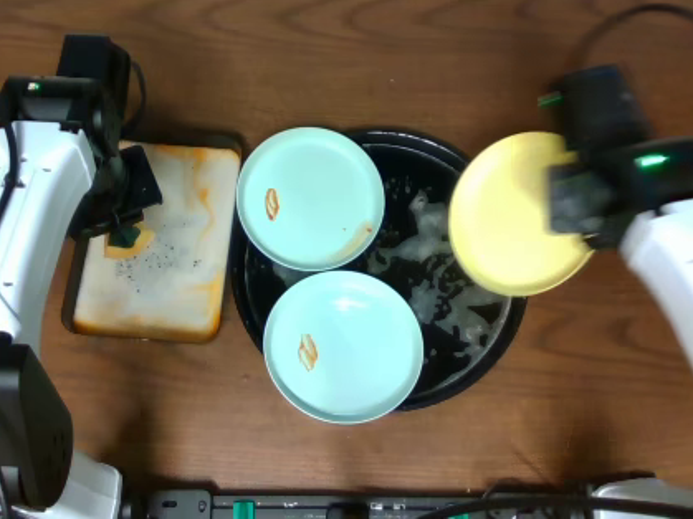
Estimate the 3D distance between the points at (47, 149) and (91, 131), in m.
0.049
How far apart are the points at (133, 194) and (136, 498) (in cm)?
29.0
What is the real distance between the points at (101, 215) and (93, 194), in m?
0.058
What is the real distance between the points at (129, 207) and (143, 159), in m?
0.051
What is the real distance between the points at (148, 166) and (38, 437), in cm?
34.6
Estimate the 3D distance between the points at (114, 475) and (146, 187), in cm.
27.1
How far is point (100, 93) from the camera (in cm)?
58.6
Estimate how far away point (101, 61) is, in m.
0.637
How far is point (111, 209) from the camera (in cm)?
71.4
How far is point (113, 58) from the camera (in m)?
0.664
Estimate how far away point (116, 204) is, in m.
0.711
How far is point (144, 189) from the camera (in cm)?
73.6
